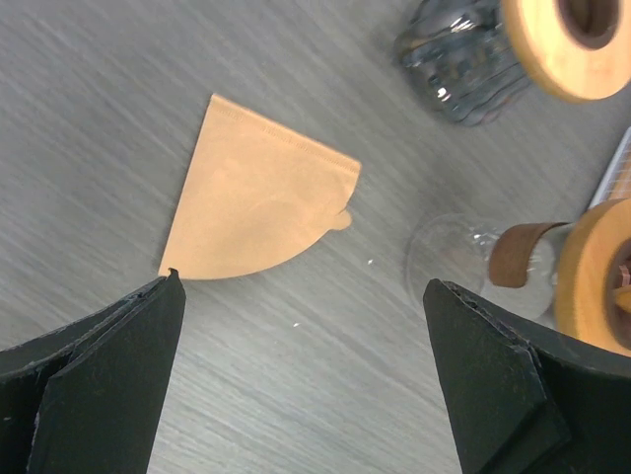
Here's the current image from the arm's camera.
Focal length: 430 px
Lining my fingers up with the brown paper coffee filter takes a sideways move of 33 mm to the left.
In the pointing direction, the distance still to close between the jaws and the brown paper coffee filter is 115 mm.
